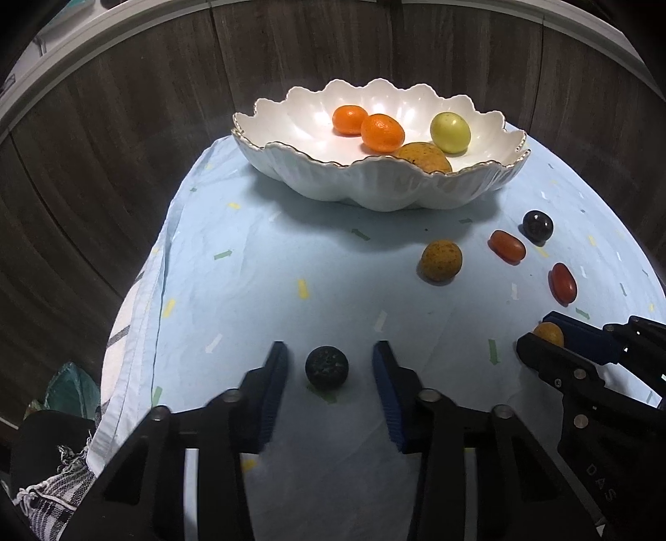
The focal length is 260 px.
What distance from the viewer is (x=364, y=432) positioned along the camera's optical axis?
0.10 meters

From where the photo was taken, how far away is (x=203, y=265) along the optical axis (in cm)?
17.2

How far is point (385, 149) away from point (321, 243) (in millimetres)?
135

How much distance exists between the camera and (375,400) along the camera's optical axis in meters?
0.11

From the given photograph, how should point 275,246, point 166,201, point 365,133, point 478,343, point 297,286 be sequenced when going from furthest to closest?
point 166,201 > point 365,133 > point 275,246 > point 297,286 > point 478,343

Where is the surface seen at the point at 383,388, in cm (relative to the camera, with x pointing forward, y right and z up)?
(9.6, 2.1, -4.3)

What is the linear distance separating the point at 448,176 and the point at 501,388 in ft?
0.39

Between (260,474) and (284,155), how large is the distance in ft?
0.55

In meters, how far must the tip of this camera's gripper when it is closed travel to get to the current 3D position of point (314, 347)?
0.008

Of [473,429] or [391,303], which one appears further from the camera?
[391,303]

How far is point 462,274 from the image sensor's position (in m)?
0.15

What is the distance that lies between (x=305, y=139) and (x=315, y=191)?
0.15 m

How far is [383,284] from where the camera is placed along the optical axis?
5.97 inches

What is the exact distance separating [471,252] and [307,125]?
243mm

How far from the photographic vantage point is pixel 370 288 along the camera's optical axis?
0.15 meters

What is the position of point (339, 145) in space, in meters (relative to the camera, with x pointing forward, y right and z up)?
(0.263, 0.010, 0.158)

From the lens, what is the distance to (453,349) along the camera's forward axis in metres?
0.12

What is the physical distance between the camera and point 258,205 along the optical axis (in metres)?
0.21

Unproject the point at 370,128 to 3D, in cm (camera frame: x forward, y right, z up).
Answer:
(21.9, 4.0, 15.3)

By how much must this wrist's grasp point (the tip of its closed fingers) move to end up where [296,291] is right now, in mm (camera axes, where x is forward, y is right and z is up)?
(23, -20, 29)

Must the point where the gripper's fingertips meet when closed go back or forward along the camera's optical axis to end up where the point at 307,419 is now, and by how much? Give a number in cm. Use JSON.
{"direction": "back", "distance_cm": 2.3}

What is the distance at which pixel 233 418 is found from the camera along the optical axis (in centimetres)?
6.8

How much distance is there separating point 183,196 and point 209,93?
0.841 ft

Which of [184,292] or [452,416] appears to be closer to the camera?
[452,416]

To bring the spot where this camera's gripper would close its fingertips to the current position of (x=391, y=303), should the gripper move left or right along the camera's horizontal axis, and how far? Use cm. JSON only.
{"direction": "right", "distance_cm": 3.5}

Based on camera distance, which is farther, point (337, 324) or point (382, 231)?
point (382, 231)

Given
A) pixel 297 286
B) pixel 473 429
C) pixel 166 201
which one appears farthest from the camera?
pixel 166 201
